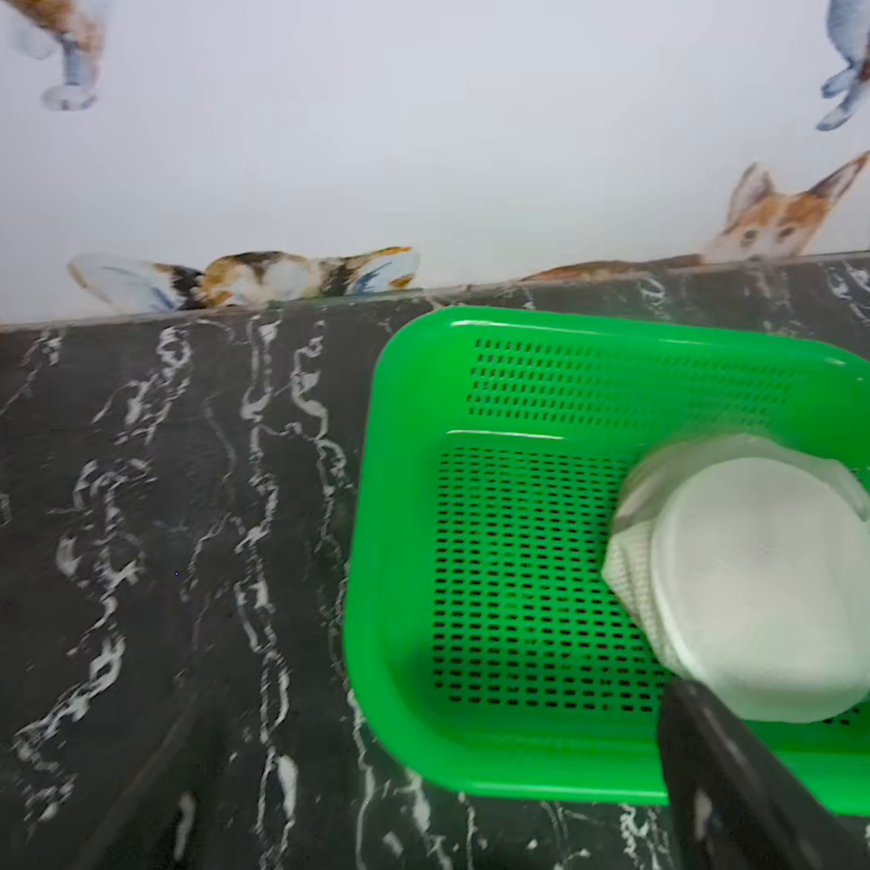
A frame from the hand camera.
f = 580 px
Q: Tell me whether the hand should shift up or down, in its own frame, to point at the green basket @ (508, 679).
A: down
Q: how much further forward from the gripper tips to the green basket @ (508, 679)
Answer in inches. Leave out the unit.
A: 7.0
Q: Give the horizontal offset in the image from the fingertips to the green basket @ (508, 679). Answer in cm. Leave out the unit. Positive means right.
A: 3.7
